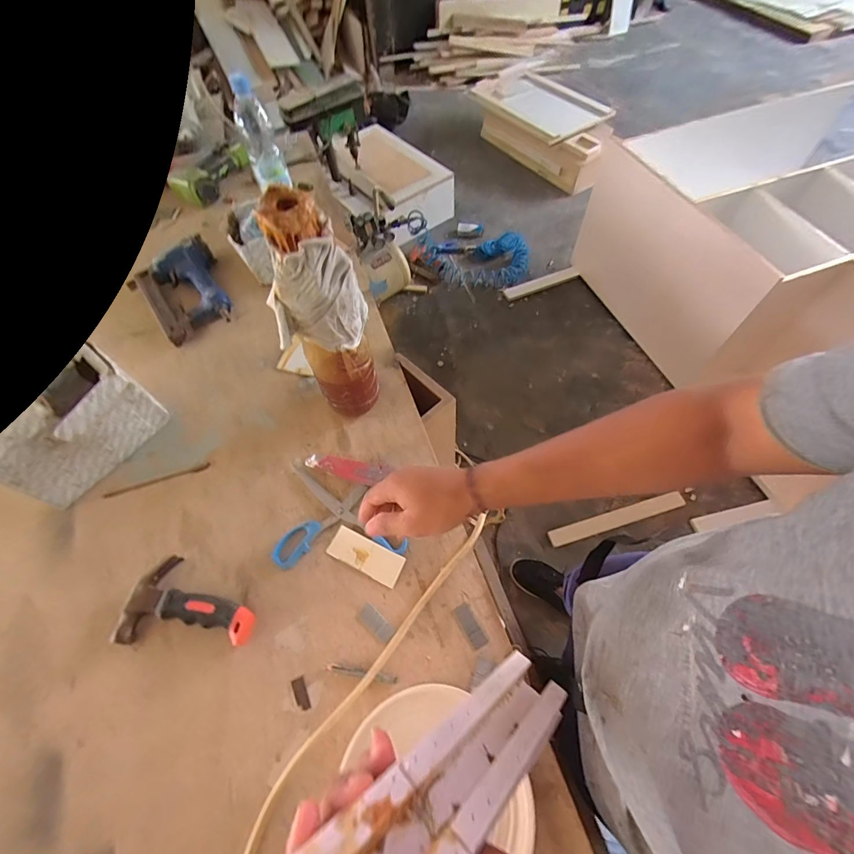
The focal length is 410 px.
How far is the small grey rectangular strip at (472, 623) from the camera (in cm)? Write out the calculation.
Endpoints: (458, 605), (483, 647)
Actual size ≈ 5.7 cm
Apparent size = √((483 − 458)² + (647 − 605)²) = 49 px
Depth = focal length × actual size / apparent size = 410 × 5.7 / 49 = 47.7 cm
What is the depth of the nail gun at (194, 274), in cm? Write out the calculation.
Endpoints: (177, 243), (228, 321)
Actual size ≈ 17.3 cm
Apparent size = √((228 − 177)² + (321 − 243)²) = 93 px
Depth = focal length × actual size / apparent size = 410 × 17.3 / 93 = 76.3 cm
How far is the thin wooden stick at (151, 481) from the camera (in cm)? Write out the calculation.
Endpoints: (103, 497), (210, 464)
Actual size ≈ 16.4 cm
Apparent size = √((210 − 103)² + (497 − 464)²) = 112 px
Depth = focal length × actual size / apparent size = 410 × 16.4 / 112 = 60.0 cm
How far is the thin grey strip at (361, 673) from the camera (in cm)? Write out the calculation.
Endpoints: (327, 666), (397, 679)
Actual size ≈ 8.0 cm
Apparent size = √((397 − 327)² + (679 − 666)²) = 71 px
Depth = focal length × actual size / apparent size = 410 × 8.0 / 71 = 46.2 cm
